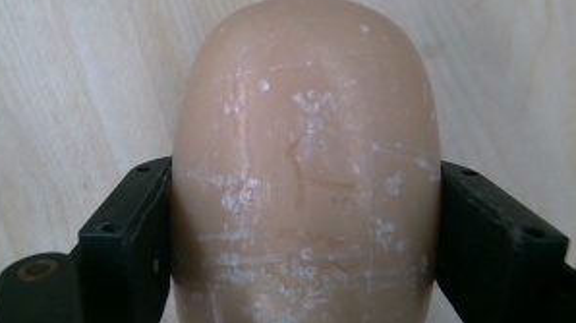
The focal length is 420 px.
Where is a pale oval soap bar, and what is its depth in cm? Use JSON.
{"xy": [306, 190], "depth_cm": 6.8}
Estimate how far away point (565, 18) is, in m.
0.138
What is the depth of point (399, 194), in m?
0.071
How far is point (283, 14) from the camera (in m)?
0.076
